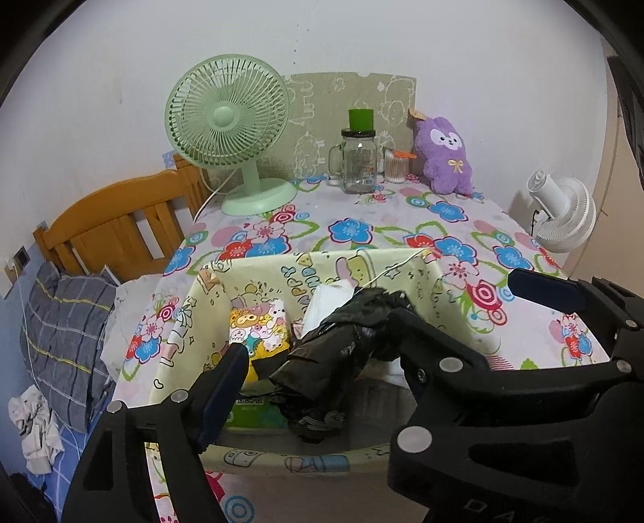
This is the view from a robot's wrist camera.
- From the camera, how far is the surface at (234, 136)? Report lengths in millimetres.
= 339
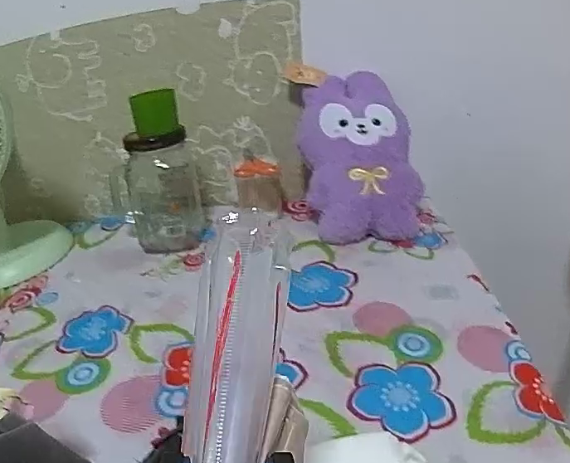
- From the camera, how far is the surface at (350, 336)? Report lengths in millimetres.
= 434
